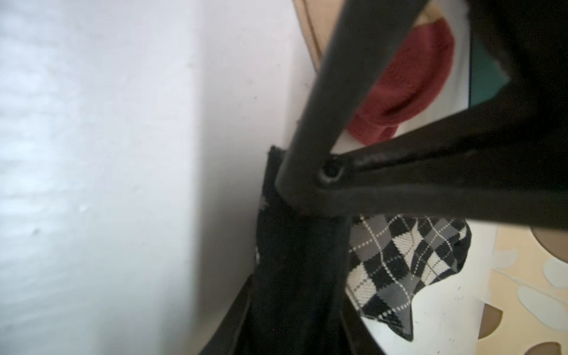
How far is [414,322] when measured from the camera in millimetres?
223

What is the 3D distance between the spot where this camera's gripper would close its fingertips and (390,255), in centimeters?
9.4

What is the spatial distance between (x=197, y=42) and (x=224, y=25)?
12mm

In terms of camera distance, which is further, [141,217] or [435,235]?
[435,235]

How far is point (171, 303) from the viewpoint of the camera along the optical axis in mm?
78

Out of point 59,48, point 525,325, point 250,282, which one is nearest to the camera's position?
point 59,48

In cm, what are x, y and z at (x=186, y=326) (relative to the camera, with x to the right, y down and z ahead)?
(-4.3, 6.0, 8.2)

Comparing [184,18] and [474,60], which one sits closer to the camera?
[184,18]

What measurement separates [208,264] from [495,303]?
0.67 meters

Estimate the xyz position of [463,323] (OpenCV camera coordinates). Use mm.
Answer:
(305, 252, 353)

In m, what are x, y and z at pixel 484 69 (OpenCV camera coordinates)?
(0.197, -0.098, 0.202)

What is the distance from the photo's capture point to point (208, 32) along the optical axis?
0.07 m

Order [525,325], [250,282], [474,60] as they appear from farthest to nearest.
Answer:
[525,325]
[474,60]
[250,282]

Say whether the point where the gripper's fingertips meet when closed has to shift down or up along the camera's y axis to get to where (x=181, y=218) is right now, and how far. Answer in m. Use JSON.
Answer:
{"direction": "up", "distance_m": 0.034}

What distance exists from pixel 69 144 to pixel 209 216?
0.152 feet

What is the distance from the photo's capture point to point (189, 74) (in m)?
0.07

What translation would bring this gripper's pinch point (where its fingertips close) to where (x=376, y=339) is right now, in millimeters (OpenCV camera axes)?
(77, 89, 83)

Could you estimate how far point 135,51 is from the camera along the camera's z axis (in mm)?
62

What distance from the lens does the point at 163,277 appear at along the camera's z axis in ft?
0.25

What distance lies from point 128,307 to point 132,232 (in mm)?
26

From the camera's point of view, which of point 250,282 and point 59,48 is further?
point 250,282

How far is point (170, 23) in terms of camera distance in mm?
66

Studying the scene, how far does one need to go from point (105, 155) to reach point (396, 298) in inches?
7.21

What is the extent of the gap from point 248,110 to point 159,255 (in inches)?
2.47

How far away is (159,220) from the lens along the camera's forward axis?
0.07 m

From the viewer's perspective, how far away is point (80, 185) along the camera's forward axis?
5.9 cm

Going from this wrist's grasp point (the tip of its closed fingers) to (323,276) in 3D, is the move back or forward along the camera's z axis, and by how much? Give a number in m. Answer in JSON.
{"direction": "back", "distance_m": 0.027}
